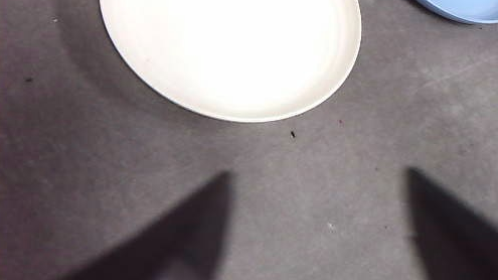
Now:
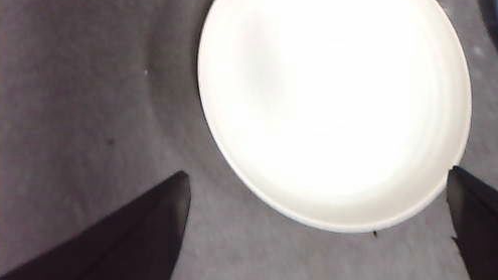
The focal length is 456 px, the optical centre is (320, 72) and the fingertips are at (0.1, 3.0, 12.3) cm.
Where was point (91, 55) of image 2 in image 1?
[3, 10]
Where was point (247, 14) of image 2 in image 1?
out of view
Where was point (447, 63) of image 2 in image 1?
out of view
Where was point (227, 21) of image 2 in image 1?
out of view
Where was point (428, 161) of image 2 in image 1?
[330, 66]
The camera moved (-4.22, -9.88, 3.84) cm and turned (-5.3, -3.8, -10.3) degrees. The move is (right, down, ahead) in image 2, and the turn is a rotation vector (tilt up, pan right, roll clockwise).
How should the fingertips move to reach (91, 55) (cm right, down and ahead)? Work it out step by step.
In image 1: (3, 10)
Lens distortion: small
Corrected for the turn = (3, 10) rotated by (5.3, 3.8, 10.3) degrees = (59, -82)
Disparity in y = -82 - 55 = -137 px
Pixels from centre = -82 - 72 = -154 px
Depth = (focal length × move down - pixels from centre × move ahead) / disparity = (456 × (-9.88) - (-154) × 3.84) / (-137) = (-4505.28 - (-591.36)) / (-137) = -3913.92 / (-137) = 28.6 cm
Right of the camera = (x - centre x) × depth / focal length = (91 - 320) × 28.6 / 456 = -14.4 cm
Down from the camera = (y - centre y) × depth / focal length = (55 - 72) × 28.6 / 456 = -1.1 cm
Offset = (right, down, depth) - fingertips = (-14.4, -1.1, 28.6) - (0.1, 3.0, 12.3) = (-14.5, -4.1, 16.3) cm
Between the fingers? no
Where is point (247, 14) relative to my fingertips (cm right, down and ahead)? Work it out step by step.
In image 1: out of view, so can't triangulate
Estimated depth ≈ 31.4 cm
Right of the camera = (x - centre x) × depth / focal length = (247 - 320) × 31.4 / 456 = -5.0 cm
Down from the camera = (y - centre y) × depth / focal length = (14 - 72) × 31.4 / 456 = -4.0 cm
Offset = (right, down, depth) - fingertips = (-5.0, -4.0, 31.4) - (0.1, 3.0, 12.3) = (-5.1, -7.0, 19.1) cm
Between the fingers? no
